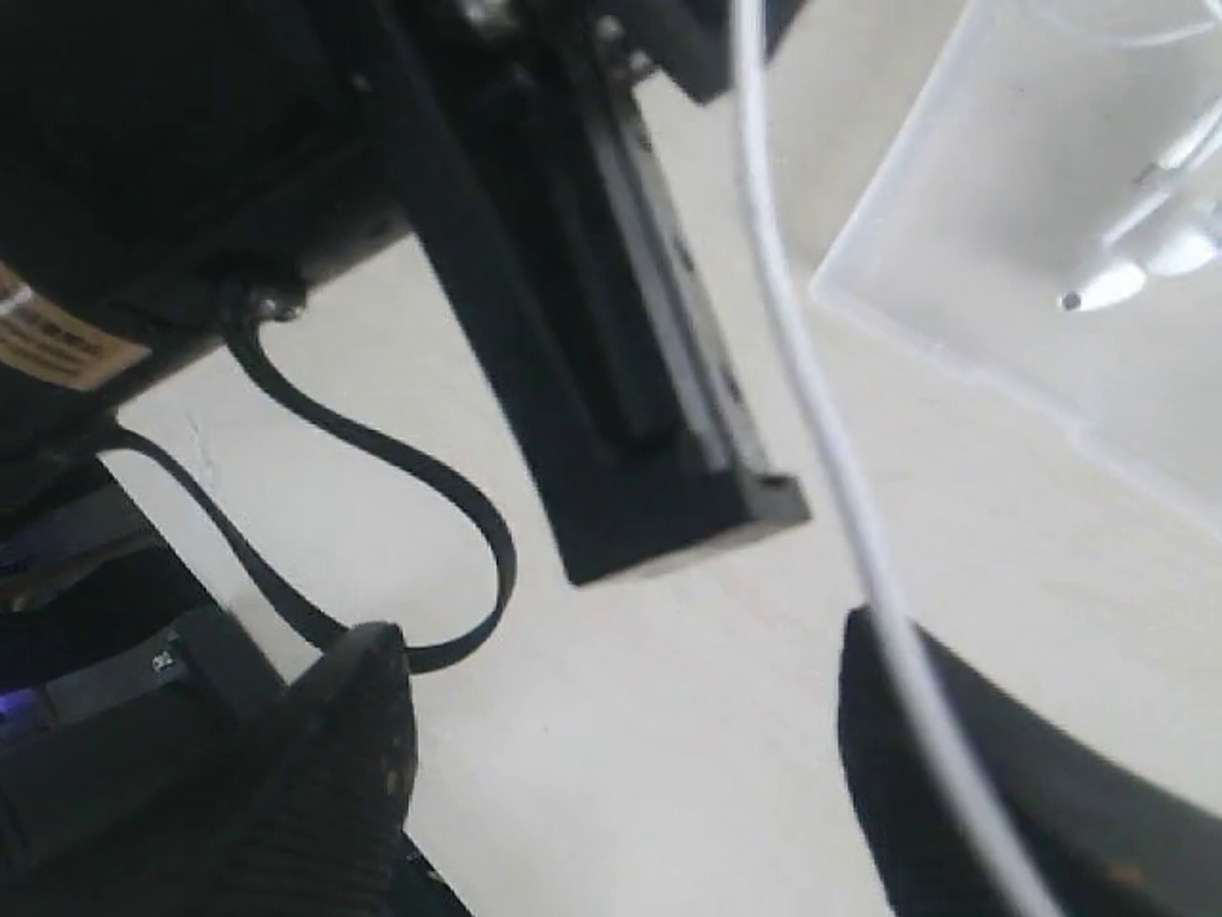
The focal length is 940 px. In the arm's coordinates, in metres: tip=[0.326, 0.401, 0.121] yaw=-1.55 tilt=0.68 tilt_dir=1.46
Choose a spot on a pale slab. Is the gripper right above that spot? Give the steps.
Pale slab: pixel (993, 213)
Spot straight below the gripper: (972, 449)
Gap right in the image ≈ -0.003 m
Gap up in the image ≈ 0.055 m
Image right, in the arm's axes = (cos(yaw), sin(yaw)) = (cos(-1.55), sin(-1.55)) = (0.021, -1.000)
Image up, in the arm's axes = (-sin(yaw), cos(yaw)) = (1.000, 0.021)
Move = gap right × image right + gap up × image up = -0.003 × (0.021, -1.000) + 0.055 × (1.000, 0.021) = (0.055, 0.004) m
New position = tip + move = (0.326, 0.401) + (0.055, 0.004) = (0.381, 0.405) m
Length of the move = √(0.055² + 0.004²) = 0.055 m
Lined up (within 0.02 m)? 0.055 ≥ 0.02, so no
